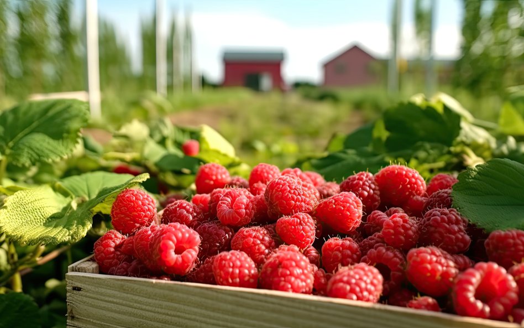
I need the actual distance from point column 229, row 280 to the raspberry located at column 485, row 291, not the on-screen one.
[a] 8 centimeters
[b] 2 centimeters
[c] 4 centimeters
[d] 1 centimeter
a
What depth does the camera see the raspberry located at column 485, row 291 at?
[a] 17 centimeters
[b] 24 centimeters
b
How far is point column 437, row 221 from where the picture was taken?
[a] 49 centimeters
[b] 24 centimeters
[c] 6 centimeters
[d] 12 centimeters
b
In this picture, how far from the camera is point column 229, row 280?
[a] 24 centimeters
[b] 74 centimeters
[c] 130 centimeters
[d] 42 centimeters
a
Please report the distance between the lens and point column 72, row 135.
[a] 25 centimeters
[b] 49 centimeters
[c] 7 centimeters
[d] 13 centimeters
a
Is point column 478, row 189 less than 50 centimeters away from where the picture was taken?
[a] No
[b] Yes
b
